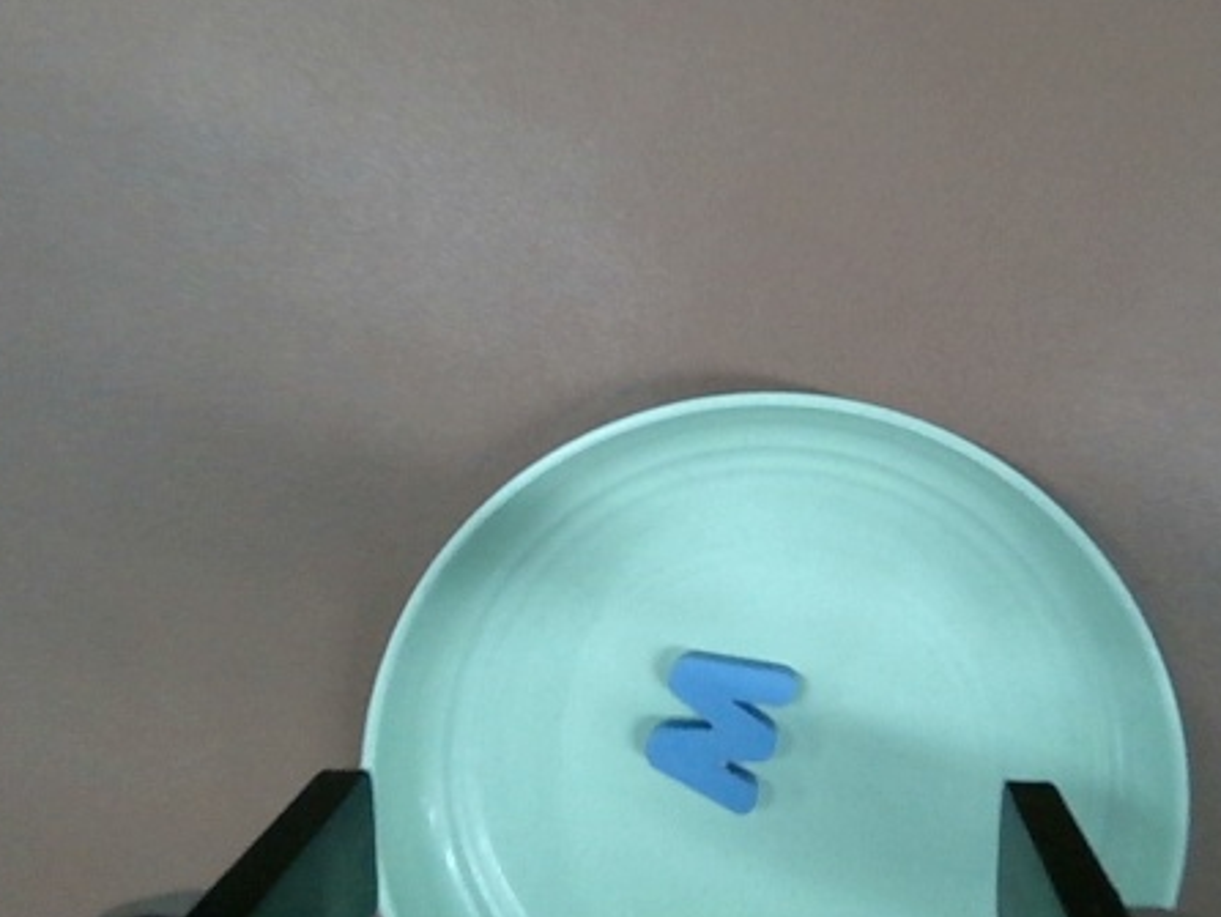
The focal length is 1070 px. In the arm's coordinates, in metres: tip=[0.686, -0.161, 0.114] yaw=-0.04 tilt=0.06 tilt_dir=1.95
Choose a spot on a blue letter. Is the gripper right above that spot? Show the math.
Blue letter: pixel (721, 726)
Going straight down, the gripper lands at: (727, 661)
Offset right in the picture ≈ -0.002 m
Offset up in the picture ≈ -0.017 m
Picture right, in the arm's axes = (cos(yaw), sin(yaw)) = (cos(-0.04), sin(-0.04)) = (0.999, -0.040)
Picture up, in the arm's axes = (-sin(yaw), cos(yaw)) = (0.040, 0.999)
Move = offset right · picture right + offset up · picture up = -0.002 · (0.999, -0.040) + (-0.017) · (0.040, 0.999) = (-0.003, -0.017) m
Goal = tip + move = (0.686, -0.161) + (-0.003, -0.017) = (0.683, -0.178) m
Length of the move = √((-0.003)² + (-0.017)²) = 0.017 m
Lined up (within 0.02 m)? 0.017 < 0.02, so yes
